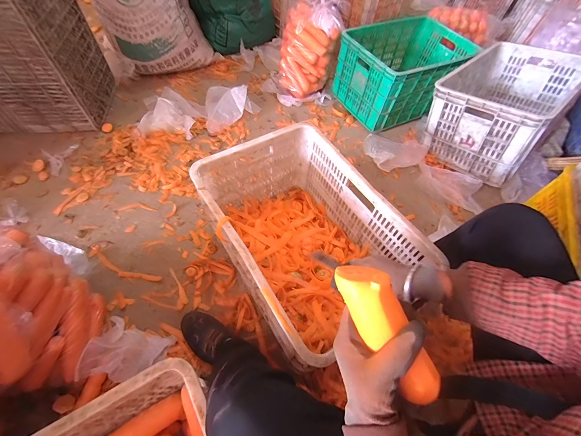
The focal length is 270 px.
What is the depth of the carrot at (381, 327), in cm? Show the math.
Edge pixels: (353, 265), (425, 405)
True span ≈ 16.7 cm
Apparent span = √((425 − 353)² + (405 − 265)²) = 157 px
Depth = focal length × true span ÷ apparent span = 270 × 16.7 ÷ 157 = 28.7 cm
